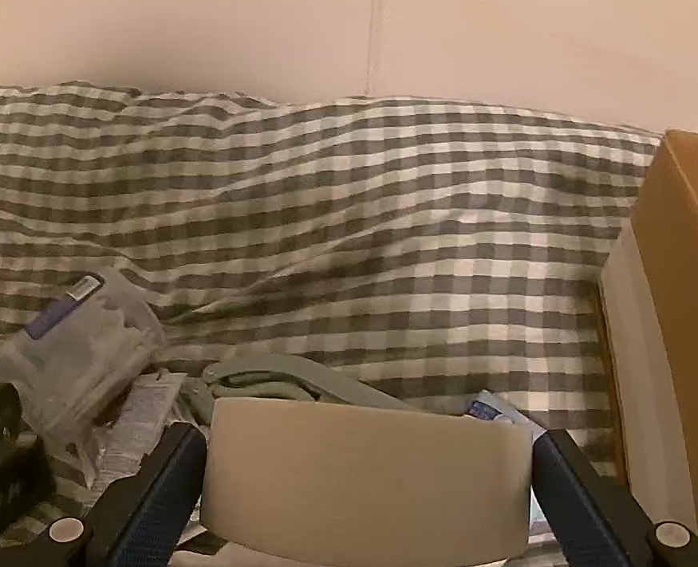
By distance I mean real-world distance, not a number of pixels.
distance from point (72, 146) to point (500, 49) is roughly 32.3 centimetres
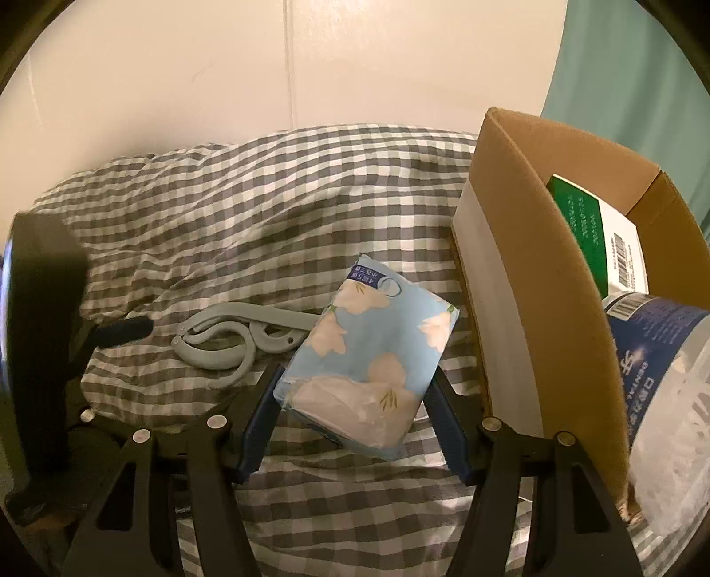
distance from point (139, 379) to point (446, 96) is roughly 42.2 centimetres
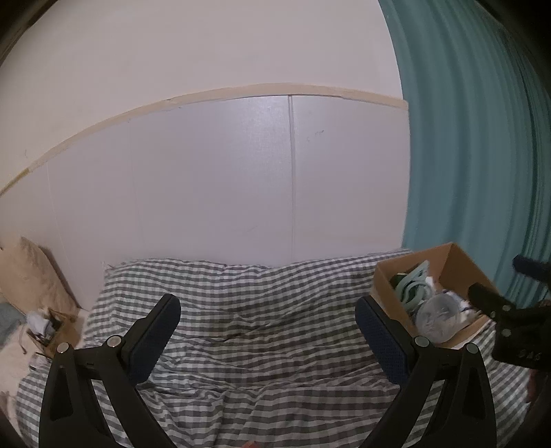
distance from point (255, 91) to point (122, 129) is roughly 33.2 centimetres
